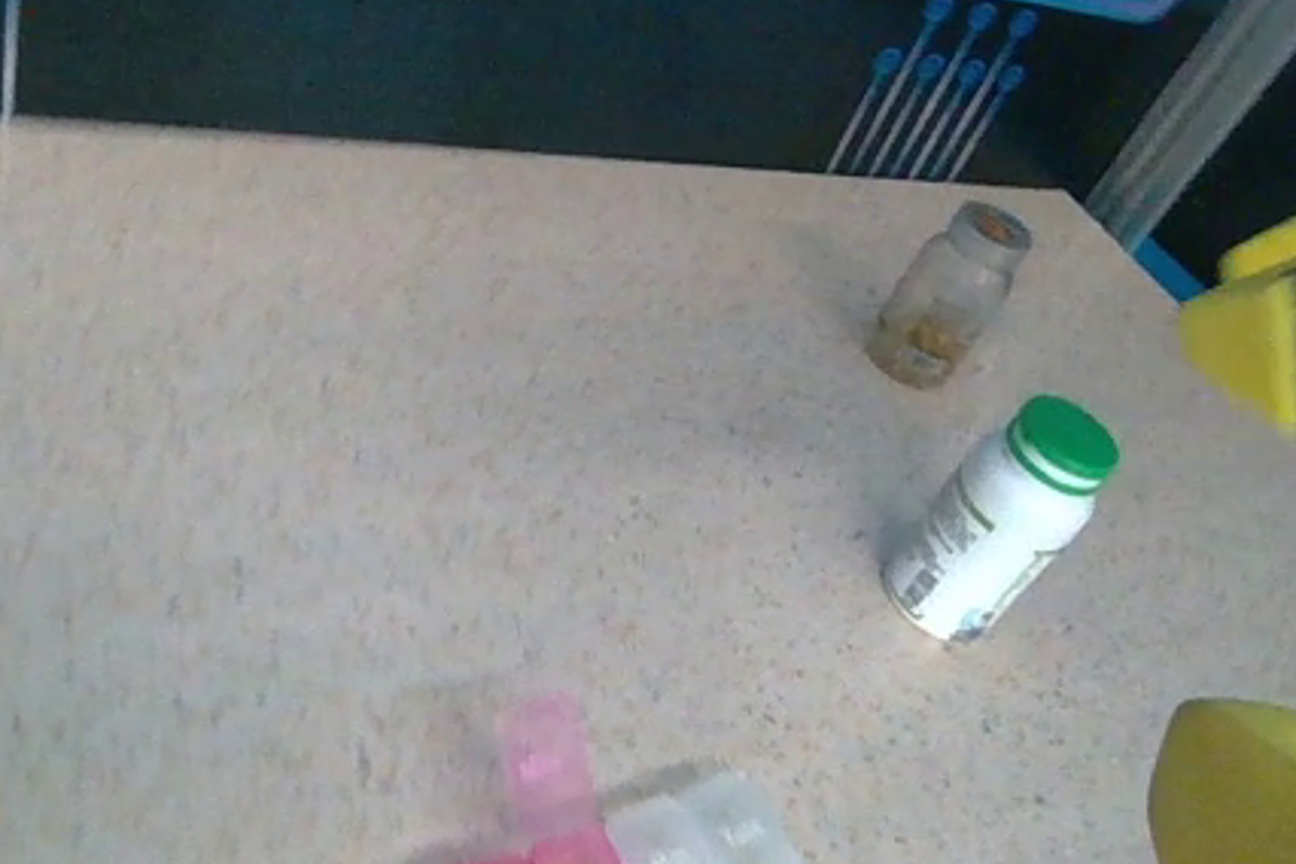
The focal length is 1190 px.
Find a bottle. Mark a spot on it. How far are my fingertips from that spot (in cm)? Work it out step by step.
Where the fingertips would meet: at (563, 759), depth ≈ 9.3 cm
Bottle: at (1017, 500), depth ≈ 44.9 cm
Ahead = object depth − fingertip depth = 44.9 − 9.3 = 35.6 cm
Right of the fingertips ≈ 17.7 cm
Down from the fingertips ≈ 3.3 cm
Straight-line distance = √(ahead² + right² + down²) = √(35.6² + 17.7² + 3.3²) = 39.9 cm
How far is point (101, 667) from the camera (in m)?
0.371
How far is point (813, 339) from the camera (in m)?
0.637
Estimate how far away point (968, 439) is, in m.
0.615
